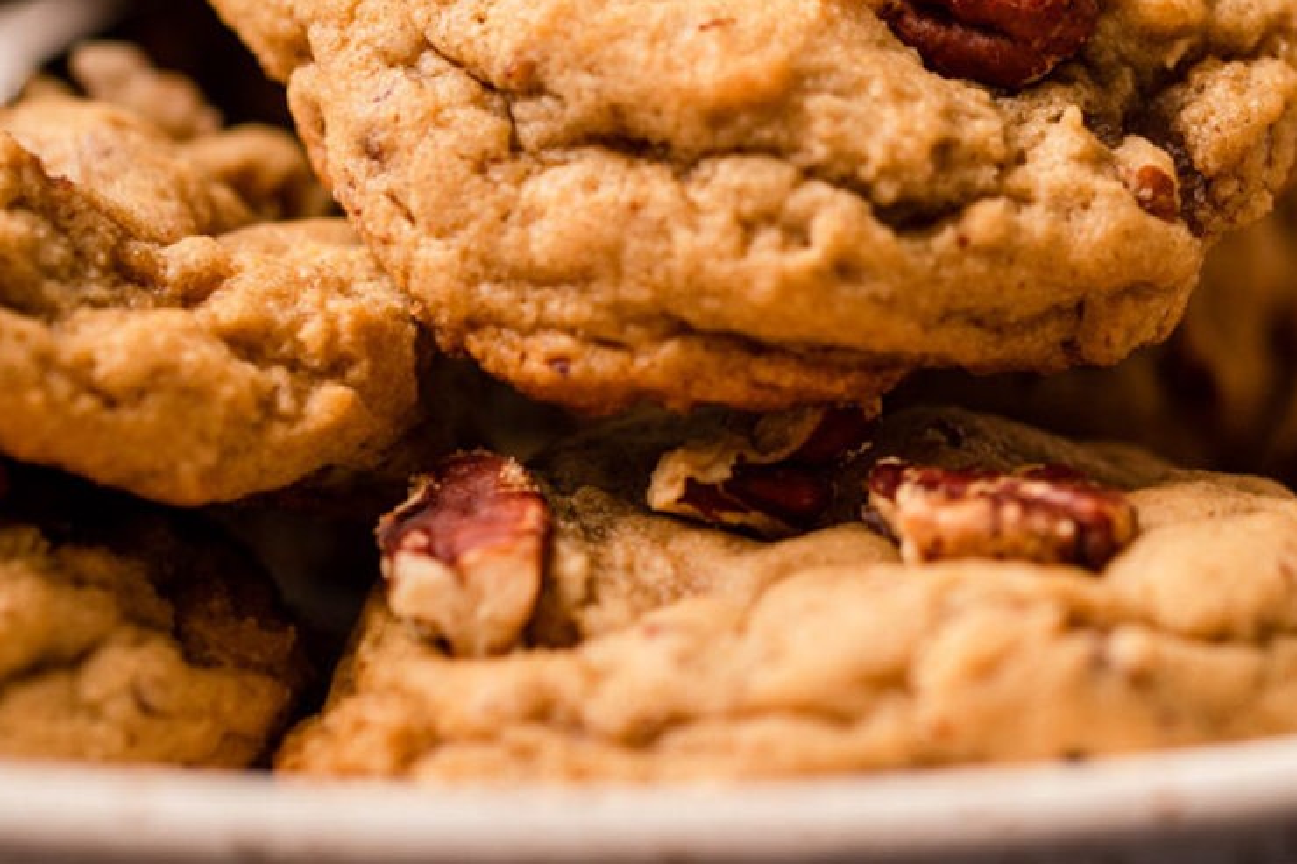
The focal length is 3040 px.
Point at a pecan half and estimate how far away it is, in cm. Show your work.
Location: (998, 514)
Edge pixels: (866, 502), (1134, 526)
Apparent span = sqrt((1134 - 866)^2 + (526 - 502)^2) = 269 px
True span ≈ 1.7 cm
Depth = focal length * true span / apparent span = 3040 * 1.7 / 269 = 19.2 cm
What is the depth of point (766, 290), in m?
0.191
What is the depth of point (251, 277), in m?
0.203
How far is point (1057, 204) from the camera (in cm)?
19.8
